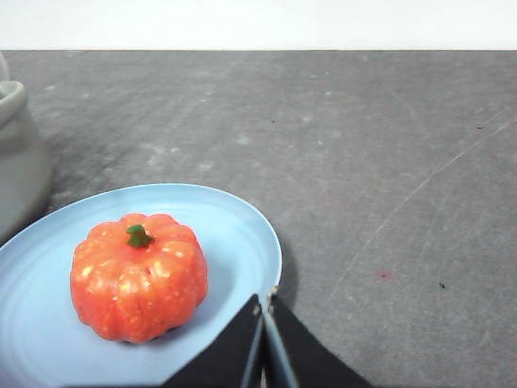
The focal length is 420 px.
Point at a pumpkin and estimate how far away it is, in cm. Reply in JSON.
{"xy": [139, 276], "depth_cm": 22.6}
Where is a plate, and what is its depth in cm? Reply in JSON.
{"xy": [13, 318], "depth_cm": 27.2}
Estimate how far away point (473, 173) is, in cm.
38.0
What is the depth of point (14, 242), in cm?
30.4
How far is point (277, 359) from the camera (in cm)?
9.4
